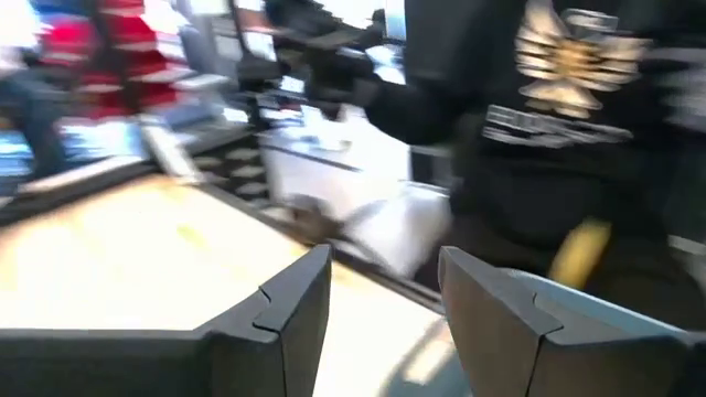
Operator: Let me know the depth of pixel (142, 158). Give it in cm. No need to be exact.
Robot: 76 centimetres.
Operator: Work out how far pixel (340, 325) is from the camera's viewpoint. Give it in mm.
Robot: Depth: 317 millimetres.
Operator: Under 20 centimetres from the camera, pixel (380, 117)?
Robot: No
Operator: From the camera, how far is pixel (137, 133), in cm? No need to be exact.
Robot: Close to 76 centimetres.
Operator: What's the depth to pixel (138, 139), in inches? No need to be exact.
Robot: Roughly 30 inches.
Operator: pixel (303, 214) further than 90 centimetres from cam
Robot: No
